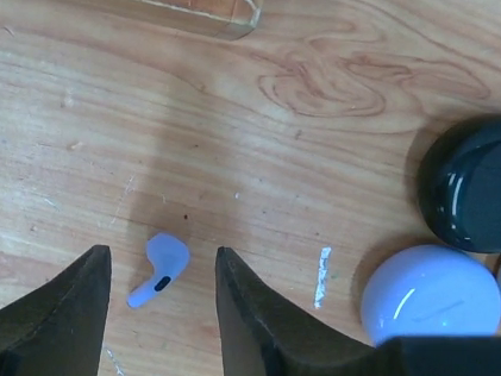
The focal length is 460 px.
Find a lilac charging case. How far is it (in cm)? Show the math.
Pixel: (430, 290)
Edges: (363, 298), (498, 286)
Span in the image = √((498 - 363)² + (298 - 286)²) = 136 px
True span ≈ 4.6 cm
Distance = focal length × true span / span in the image = 460 × 4.6 / 136 = 15.6 cm
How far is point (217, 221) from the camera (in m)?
0.17
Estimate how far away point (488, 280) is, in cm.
16.2
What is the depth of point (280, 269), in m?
0.18
